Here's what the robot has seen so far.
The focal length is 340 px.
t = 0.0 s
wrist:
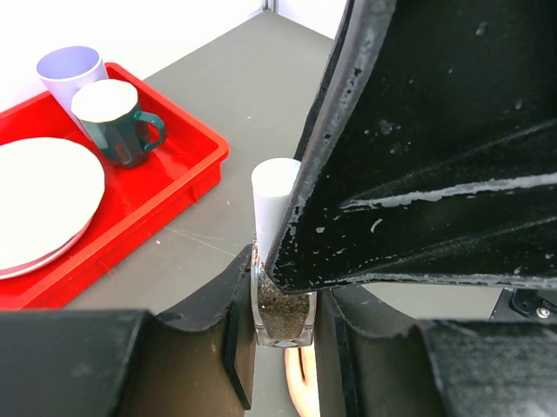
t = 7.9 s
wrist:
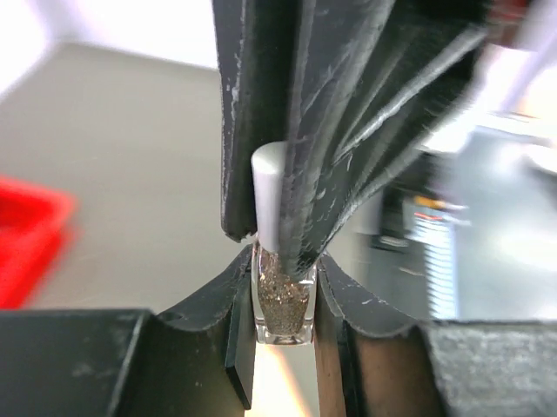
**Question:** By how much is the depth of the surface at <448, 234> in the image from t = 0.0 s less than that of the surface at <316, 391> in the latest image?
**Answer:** 33 cm

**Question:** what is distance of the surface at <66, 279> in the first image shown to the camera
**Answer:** ~36 cm

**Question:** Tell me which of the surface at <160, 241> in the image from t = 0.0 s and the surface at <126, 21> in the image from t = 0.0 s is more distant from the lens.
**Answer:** the surface at <126, 21> in the image from t = 0.0 s

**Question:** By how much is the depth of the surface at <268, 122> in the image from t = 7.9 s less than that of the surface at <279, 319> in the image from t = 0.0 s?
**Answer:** 4 cm

